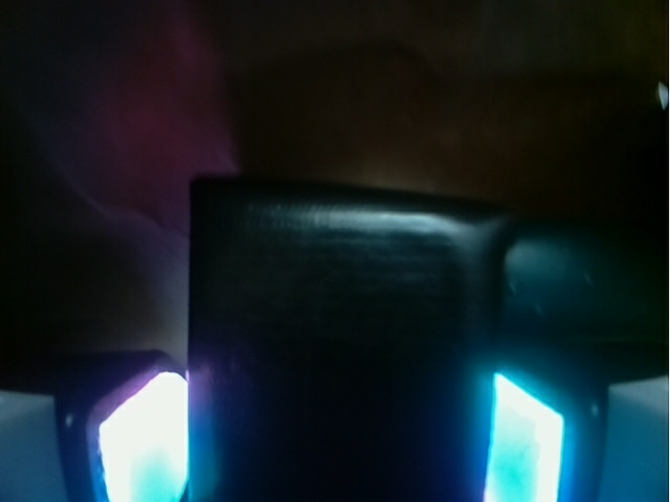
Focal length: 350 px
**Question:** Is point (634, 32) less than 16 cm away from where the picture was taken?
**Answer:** Yes.

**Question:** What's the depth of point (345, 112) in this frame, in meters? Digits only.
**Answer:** 0.097

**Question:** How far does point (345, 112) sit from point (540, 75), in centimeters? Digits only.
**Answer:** 6.0

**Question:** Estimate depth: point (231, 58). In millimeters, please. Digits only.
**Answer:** 96

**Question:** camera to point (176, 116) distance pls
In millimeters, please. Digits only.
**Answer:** 98

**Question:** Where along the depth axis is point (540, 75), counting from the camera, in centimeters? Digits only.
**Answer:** 9.7

